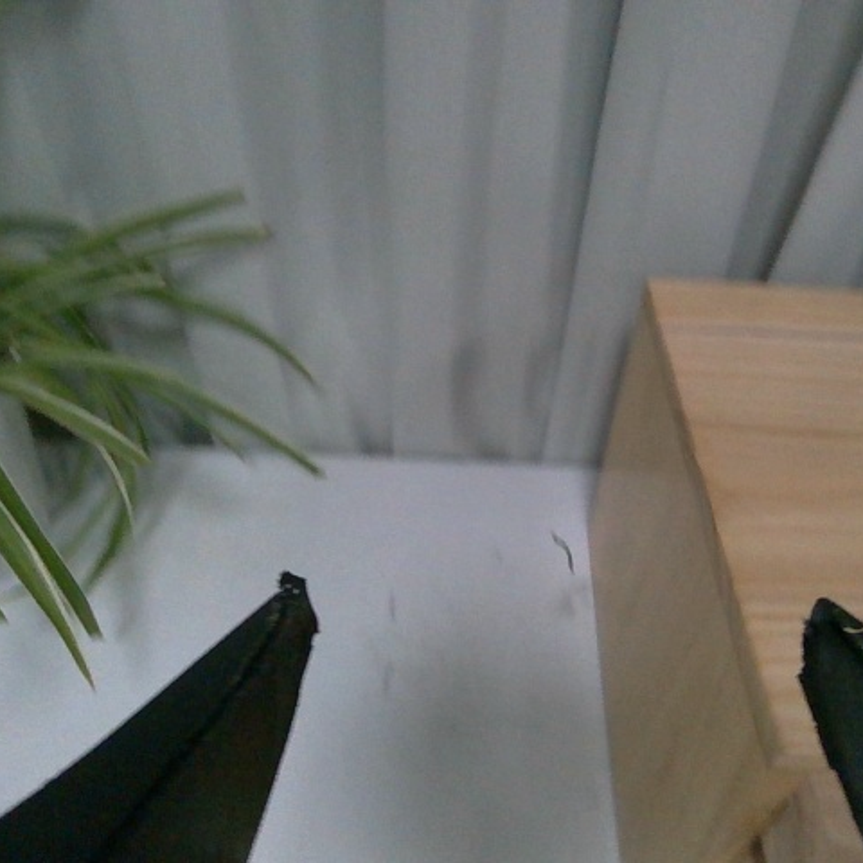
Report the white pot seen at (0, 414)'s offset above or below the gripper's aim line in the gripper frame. down 0.121 metres
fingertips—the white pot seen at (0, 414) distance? around 0.420 metres
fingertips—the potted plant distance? around 0.444 metres
